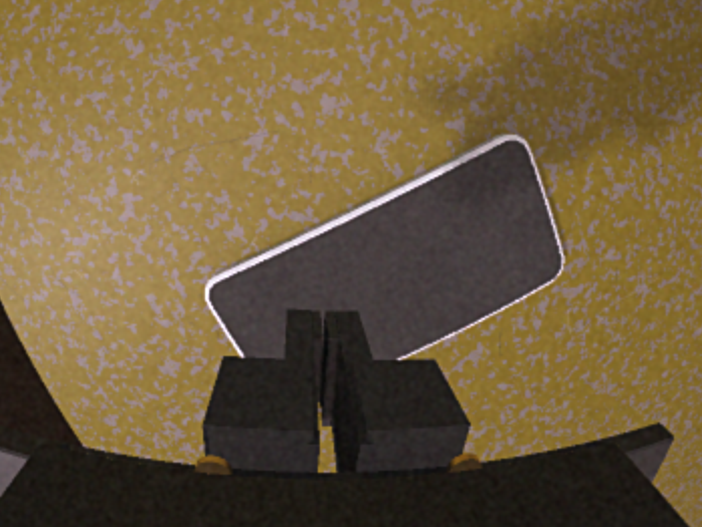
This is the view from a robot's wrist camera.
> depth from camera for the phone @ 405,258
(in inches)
7.4 inches.
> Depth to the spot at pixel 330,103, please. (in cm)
17.0 centimetres.
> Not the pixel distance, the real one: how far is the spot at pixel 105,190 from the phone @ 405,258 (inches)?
5.2 inches.
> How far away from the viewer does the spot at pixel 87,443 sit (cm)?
22.8 centimetres.
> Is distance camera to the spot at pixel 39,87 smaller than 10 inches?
Yes.
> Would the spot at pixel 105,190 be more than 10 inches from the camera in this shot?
No.
